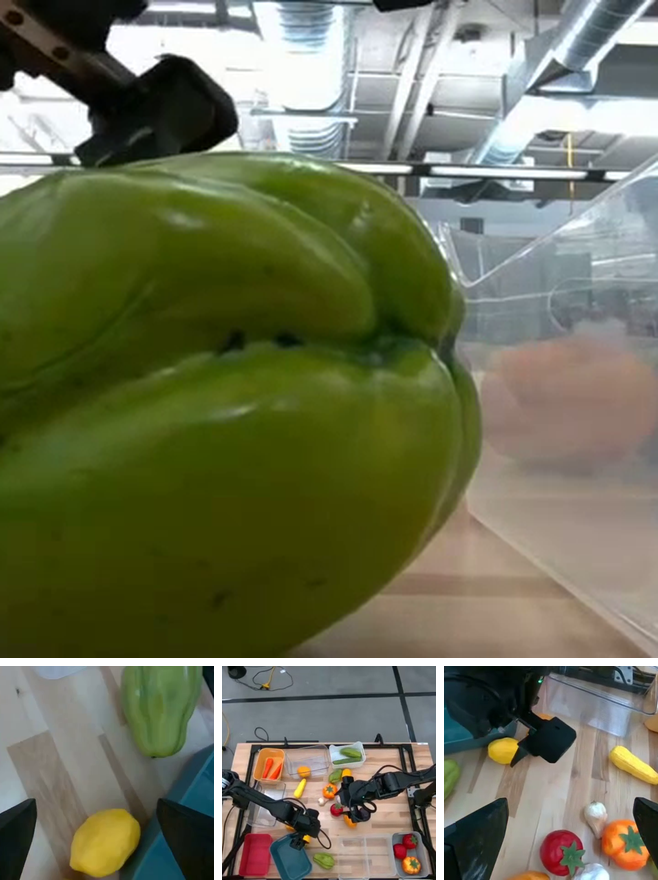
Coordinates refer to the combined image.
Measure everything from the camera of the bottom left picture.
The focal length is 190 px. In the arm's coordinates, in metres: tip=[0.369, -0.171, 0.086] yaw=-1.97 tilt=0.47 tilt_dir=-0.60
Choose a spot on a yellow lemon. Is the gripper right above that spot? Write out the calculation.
Yellow lemon: pixel (104, 842)
Spot straight below the gripper: (81, 803)
Error right in the picture ≈ 0.014 m
Error up in the picture ≈ -0.029 m
Picture right, in the arm's axes = (cos(yaw), sin(yaw)) = (cos(-1.97), sin(-1.97)) = (-0.389, -0.921)
Picture up, in the arm's axes = (-sin(yaw), cos(yaw)) = (0.921, -0.389)
Move = error right · picture right + error up · picture up = 0.014 · (-0.389, -0.921) + (-0.029) · (0.921, -0.389) = (-0.032, -0.002) m
New position = tip + move = (0.369, -0.171) + (-0.032, -0.002) = (0.337, -0.173) m
Length of the move = √((-0.032)² + (-0.002)²) = 0.032 m
Lined up (within 0.02 m)? 0.032 ≥ 0.02, so no
